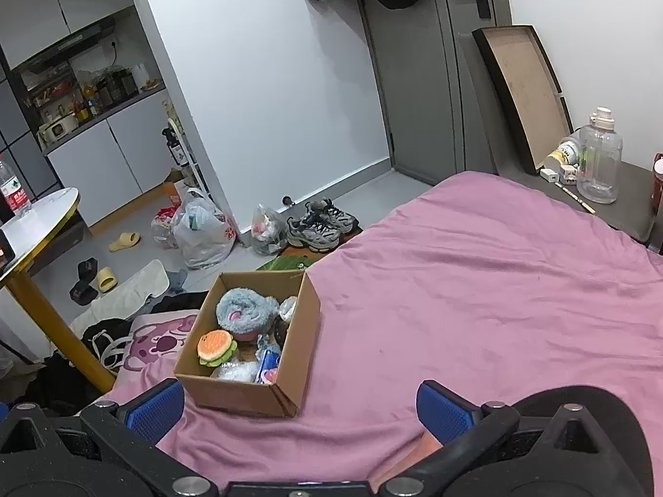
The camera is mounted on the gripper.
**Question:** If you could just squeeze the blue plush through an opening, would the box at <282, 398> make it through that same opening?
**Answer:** no

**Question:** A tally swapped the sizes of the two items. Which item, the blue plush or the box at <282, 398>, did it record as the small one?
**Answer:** the box

